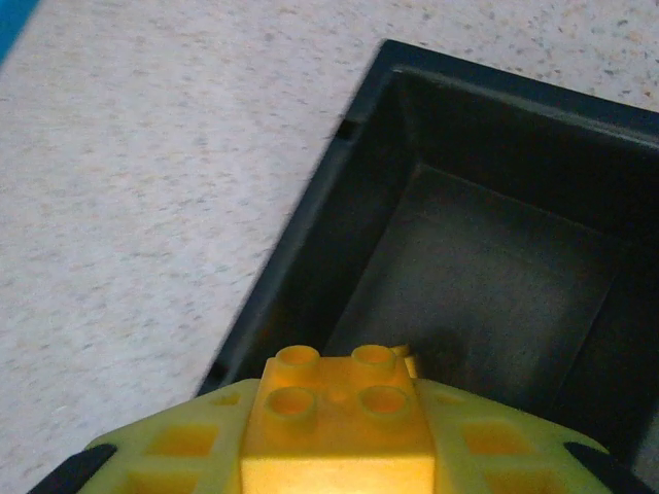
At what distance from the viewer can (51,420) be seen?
245 mm

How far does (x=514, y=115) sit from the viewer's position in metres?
0.125

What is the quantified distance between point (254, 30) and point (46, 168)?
0.180m

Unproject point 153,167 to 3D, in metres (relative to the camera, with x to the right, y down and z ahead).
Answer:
(-0.114, -0.054, 0.258)

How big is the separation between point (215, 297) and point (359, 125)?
0.135 m

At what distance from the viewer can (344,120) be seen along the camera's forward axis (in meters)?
0.139

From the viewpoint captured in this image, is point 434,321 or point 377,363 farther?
point 434,321

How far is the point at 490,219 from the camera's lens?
0.612ft

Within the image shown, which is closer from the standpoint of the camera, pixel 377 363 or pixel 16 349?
pixel 377 363

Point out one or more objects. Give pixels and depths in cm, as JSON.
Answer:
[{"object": "yellow lego", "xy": [335, 417], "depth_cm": 7.2}, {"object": "black bin", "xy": [309, 222], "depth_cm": 14.0}]

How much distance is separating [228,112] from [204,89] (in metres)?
0.027

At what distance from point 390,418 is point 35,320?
11.23 inches

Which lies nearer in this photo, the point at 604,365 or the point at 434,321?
the point at 604,365

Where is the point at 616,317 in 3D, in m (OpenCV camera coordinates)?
(0.113, 0.026, 0.157)

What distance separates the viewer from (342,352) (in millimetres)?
196

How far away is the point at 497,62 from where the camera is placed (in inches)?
7.94

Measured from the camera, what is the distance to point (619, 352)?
14.4 centimetres

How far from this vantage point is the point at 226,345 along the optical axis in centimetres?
13.8
